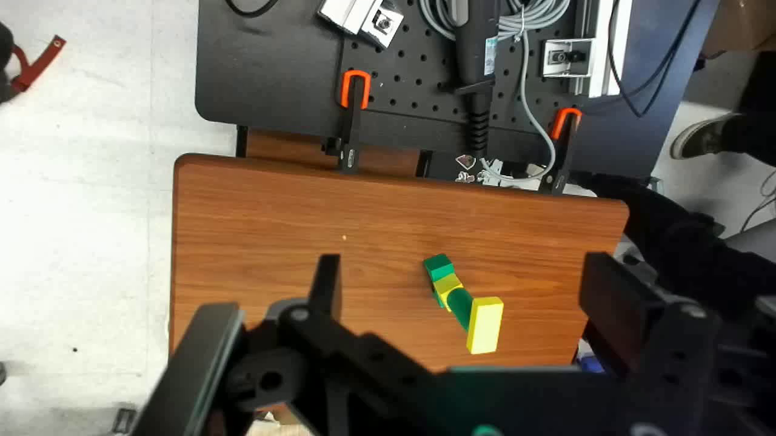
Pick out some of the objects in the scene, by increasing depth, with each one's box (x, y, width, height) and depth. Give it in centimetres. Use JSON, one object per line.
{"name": "green and yellow toy", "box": [423, 254, 80, 100], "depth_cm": 46.3}
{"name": "orange and black clamp", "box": [333, 70, 38, 104], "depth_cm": 46.4}
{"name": "black perforated metal plate", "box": [340, 0, 246, 131], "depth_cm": 48.6}
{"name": "silver metal bracket", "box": [542, 38, 53, 40], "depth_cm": 50.1}
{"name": "orange and black clamp", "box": [538, 107, 44, 88], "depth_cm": 55.1}
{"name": "red strap", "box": [11, 36, 55, 56], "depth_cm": 100.0}

